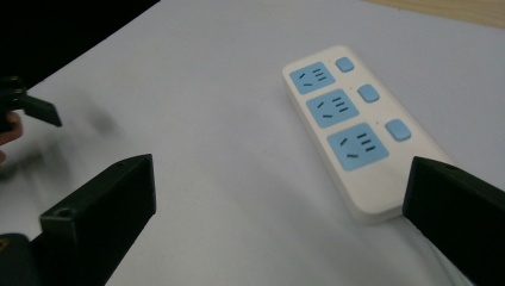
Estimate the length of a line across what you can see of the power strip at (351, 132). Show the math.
Physical span: about 7.6 cm
Edge pixels: (323, 158), (392, 96)
Apparent span = sqrt((392 - 323)^2 + (158 - 96)^2) = 93 px
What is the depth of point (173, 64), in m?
0.366
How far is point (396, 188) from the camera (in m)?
0.167
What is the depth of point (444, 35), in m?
0.266
